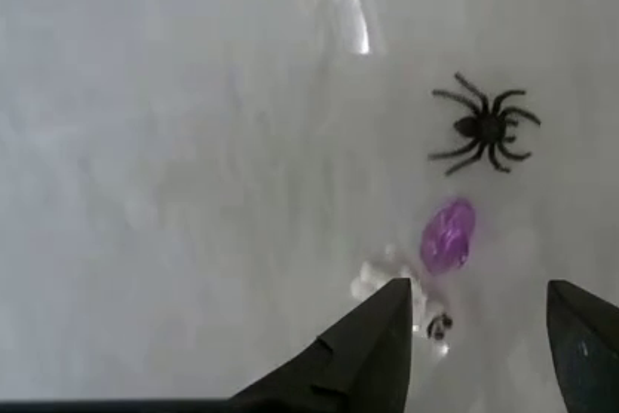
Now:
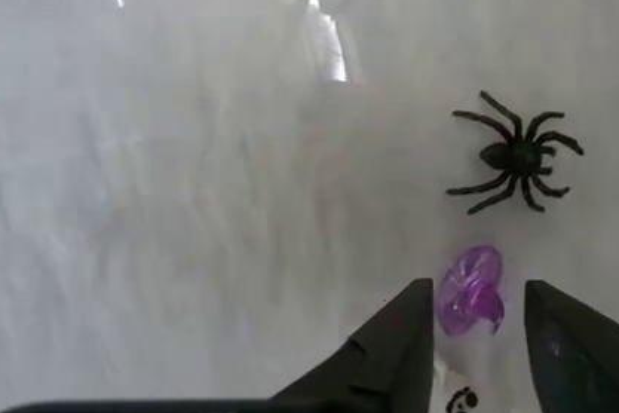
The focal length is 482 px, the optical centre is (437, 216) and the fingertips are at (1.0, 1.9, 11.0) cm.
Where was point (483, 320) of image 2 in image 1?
[458, 262]
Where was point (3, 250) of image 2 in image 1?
[88, 202]
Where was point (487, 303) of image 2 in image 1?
[462, 248]
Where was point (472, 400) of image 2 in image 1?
[448, 322]
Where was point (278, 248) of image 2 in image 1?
[293, 202]
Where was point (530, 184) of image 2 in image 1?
[496, 150]
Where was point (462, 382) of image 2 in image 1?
[440, 309]
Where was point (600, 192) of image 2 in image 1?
[559, 156]
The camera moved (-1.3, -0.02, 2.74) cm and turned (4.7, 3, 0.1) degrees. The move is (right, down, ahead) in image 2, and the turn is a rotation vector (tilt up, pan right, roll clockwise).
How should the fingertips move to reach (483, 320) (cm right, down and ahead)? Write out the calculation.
Match in image 1: (458, 262)
Lens distortion: small
With the camera's turn undone = (458, 262) rotated by (-4.7, -3, -0.1) degrees = (433, 302)
Disparity in x = 433 - 483 = -50 px
Pixels from centre = 433 - 437 = -4 px
Depth = (focal length * move right - pixels from centre * move ahead) / disparity = (482 * (-1.3) - (-4) * 2.74) / (-50) = (-626.6 - (-10.96)) / (-50) = -615.64 / (-50) = 12.3 cm
Right of the camera = (x - centre x) * depth / focal length = (483 - 437) * 12.3 / 482 = 1.2 cm
Down from the camera = (y - centre y) * depth / focal length = (320 - 216) * 12.3 / 482 = 2.7 cm
From the fingertips = (right, down, depth) - fingertips = (1.2, 2.7, 12.3) - (1.0, 1.9, 11.0) = (0.2, 0.8, 1.3) cm
Is that point where the fingertips would close? maybe
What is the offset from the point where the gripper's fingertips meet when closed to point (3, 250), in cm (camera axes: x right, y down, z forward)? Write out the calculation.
Match in image 1: (88, 202)
Lens distortion: small
With the camera's turn undone = (88, 202) rotated by (-4.7, -3, -0.1) degrees = (48, 242)
Disparity in x = 48 - 3 = 45 px
Pixels from centre = 48 - 437 = -389 px
Depth = (focal length * move right - pixels from centre * move ahead) / disparity = (482 * (-1.3) - (-389) * 2.74) / 45 = (-626.6 - (-1065.86)) / 45 = 439.26 / 45 = 9.8 cm
Right of the camera = (x - centre x) * depth / focal length = (3 - 437) * 9.8 / 482 = -8.8 cm
Down from the camera = (y - centre y) * depth / focal length = (250 - 216) * 9.8 / 482 = 0.7 cm
From the fingertips = (right, down, depth) - fingertips = (-8.8, 0.7, 9.8) - (1.0, 1.9, 11.0) = (-9.8, -1.2, -1.2) cm
Is that point where the fingertips would close? no
